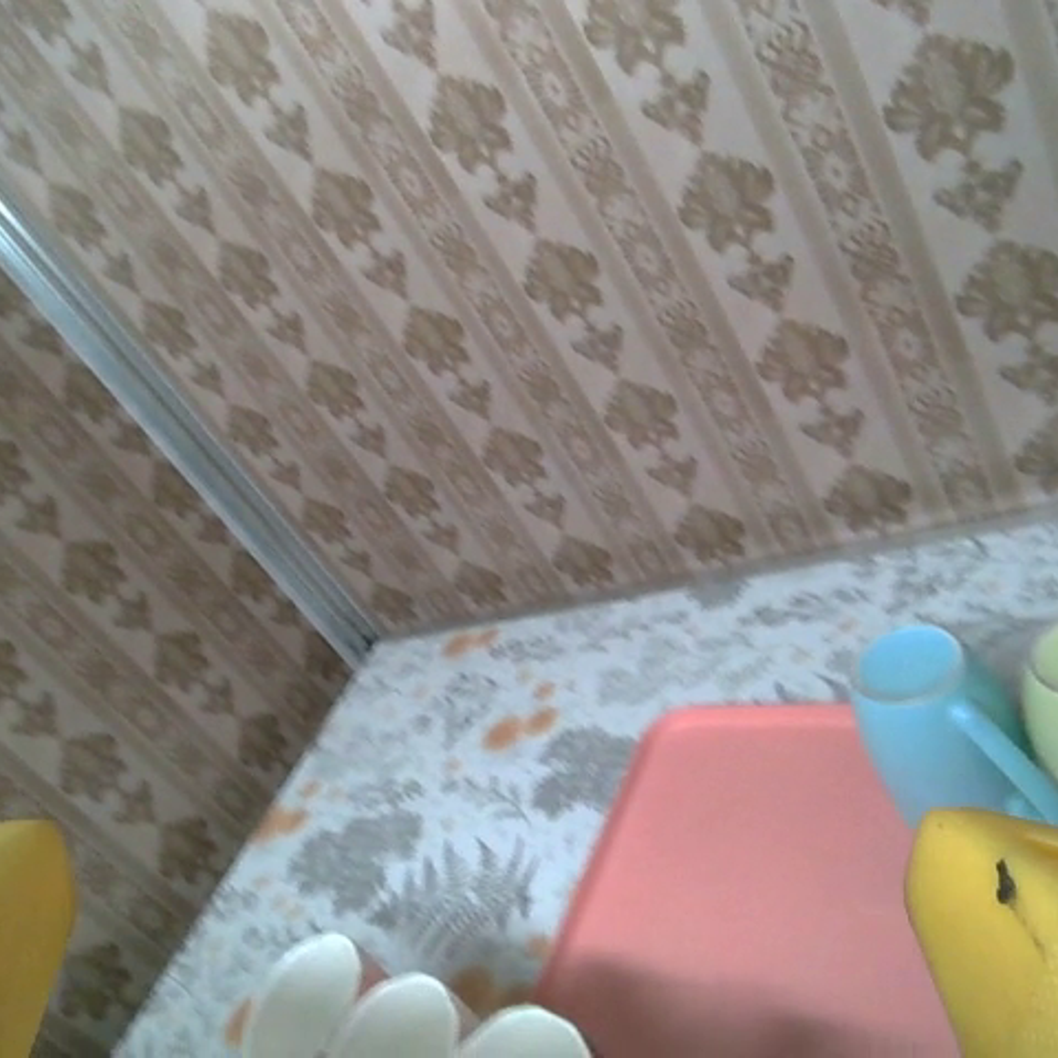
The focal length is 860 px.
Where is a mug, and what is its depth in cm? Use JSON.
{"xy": [940, 726], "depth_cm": 41.9}
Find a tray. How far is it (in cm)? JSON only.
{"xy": [732, 926], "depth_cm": 49.7}
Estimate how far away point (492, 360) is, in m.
0.759
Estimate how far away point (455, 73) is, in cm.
60.9
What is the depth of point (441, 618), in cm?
103.5
